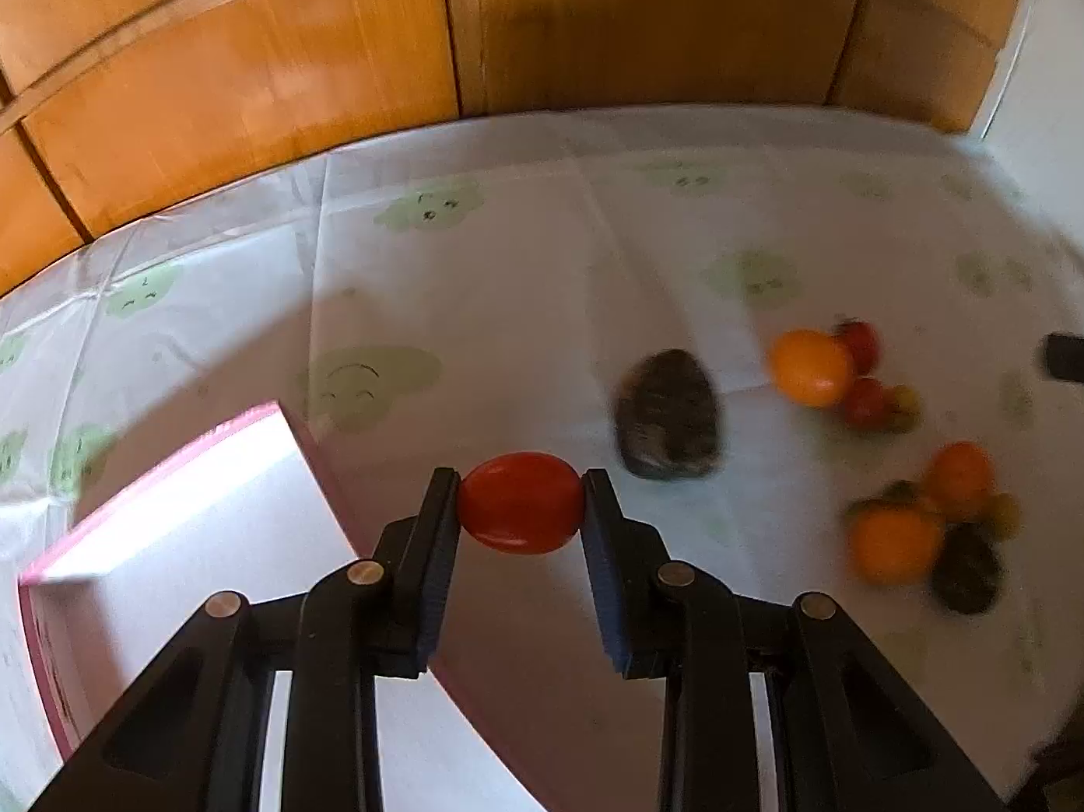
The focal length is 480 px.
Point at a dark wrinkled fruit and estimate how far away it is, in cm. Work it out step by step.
Pixel: (666, 404)
Endpoints: (660, 353), (672, 479)
Size in the image = √((672 - 660)² + (479 - 353)²) = 127 px
Real size ≈ 4.8 cm
Distance = focal length × real size / size in the image = 480 × 4.8 / 127 = 18.1 cm
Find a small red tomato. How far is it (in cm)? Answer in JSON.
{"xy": [856, 334], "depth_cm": 20.1}
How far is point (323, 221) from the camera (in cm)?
27.3
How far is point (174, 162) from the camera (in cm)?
29.5
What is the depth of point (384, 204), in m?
0.28
